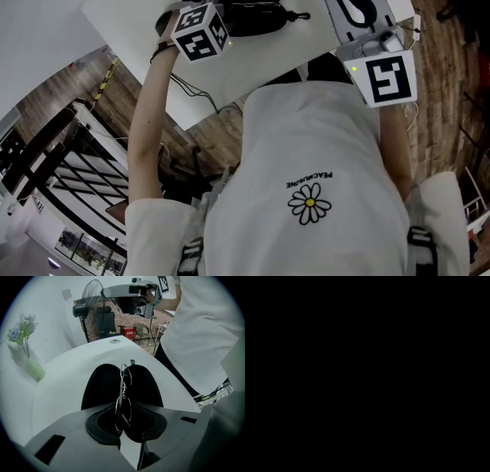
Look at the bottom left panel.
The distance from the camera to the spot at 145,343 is one hundred eighty-six centimetres.
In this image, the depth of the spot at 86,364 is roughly nineteen centimetres.
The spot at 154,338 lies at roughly two hundred ten centimetres from the camera.
